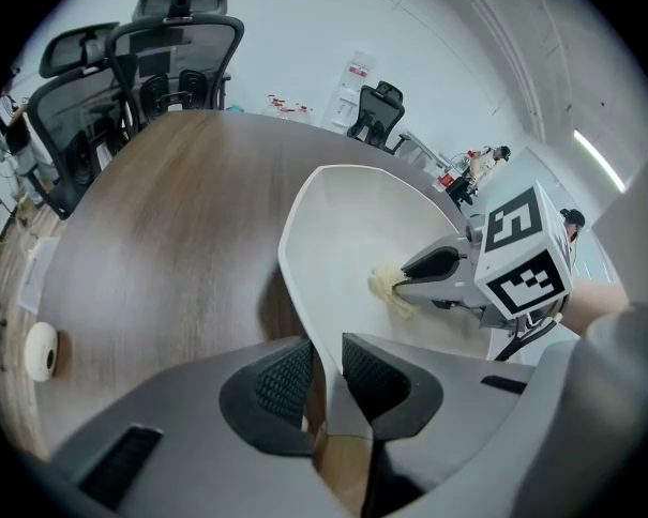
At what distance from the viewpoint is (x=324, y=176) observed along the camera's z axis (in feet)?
0.506

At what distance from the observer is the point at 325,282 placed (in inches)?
6.88

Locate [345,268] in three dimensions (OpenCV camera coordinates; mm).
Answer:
(26, 11, 197)

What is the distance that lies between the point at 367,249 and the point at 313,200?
0.366ft

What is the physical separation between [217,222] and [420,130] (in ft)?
10.545

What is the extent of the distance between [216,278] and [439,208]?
0.697 m

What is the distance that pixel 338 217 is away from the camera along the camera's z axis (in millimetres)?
205

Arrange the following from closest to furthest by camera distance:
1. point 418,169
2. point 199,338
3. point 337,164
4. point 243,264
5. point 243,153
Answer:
point 199,338, point 243,264, point 243,153, point 337,164, point 418,169

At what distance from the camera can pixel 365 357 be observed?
0.078 metres

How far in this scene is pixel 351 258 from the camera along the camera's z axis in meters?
0.209

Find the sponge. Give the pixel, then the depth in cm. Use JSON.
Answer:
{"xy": [387, 289], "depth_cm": 20.8}

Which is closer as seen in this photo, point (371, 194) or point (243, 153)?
point (371, 194)

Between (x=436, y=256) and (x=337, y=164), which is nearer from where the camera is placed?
(x=436, y=256)

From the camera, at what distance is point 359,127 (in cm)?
151.9

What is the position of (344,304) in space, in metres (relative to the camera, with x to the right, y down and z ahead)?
(0.022, 0.051, 0.175)

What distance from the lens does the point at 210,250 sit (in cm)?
17.2

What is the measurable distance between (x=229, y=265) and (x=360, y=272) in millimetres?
158

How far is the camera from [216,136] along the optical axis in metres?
0.278
